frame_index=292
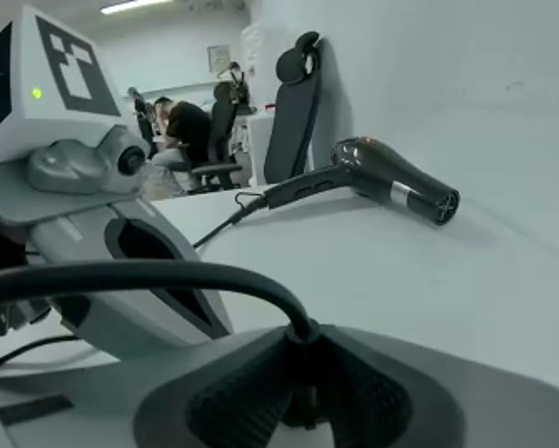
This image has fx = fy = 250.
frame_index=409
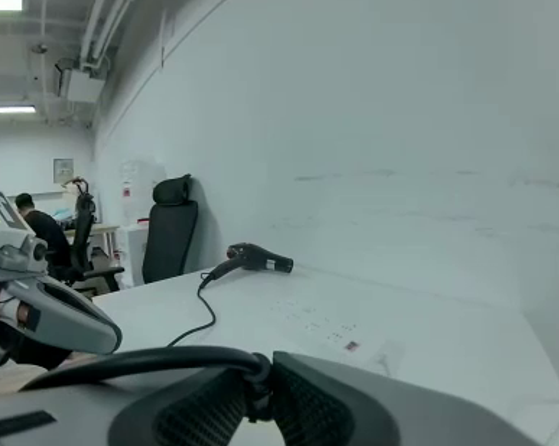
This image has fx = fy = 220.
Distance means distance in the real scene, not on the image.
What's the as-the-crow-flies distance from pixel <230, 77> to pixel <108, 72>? About 3082 mm, straight-line.
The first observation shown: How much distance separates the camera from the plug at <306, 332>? That's 102 mm.
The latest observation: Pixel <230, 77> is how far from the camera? Somewhere near 924 mm.
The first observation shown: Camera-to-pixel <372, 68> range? Somewhere near 504 mm.
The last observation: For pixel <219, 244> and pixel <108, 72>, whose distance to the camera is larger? Pixel <108, 72> is deeper.
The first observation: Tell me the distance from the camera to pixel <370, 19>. Its depth is about 450 mm.
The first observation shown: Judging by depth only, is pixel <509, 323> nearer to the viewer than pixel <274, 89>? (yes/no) yes
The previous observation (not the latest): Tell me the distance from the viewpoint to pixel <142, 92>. Approximately 4017 mm.
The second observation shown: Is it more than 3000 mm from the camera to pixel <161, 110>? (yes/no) no
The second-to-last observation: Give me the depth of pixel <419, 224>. Roughly 280 mm.
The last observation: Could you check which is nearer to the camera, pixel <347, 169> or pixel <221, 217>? Going with pixel <347, 169>.
